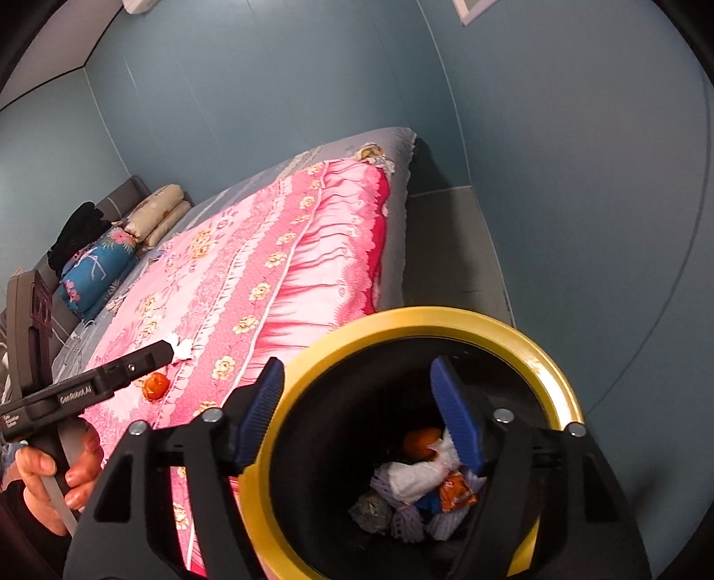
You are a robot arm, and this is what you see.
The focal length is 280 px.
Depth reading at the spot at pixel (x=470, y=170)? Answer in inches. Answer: 54.3 inches
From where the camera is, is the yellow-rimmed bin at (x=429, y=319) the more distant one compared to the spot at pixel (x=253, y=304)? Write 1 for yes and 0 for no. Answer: 0
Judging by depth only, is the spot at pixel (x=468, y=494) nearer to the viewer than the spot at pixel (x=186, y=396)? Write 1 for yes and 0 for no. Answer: 1
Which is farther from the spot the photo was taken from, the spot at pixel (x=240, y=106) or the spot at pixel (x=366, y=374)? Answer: the spot at pixel (x=240, y=106)
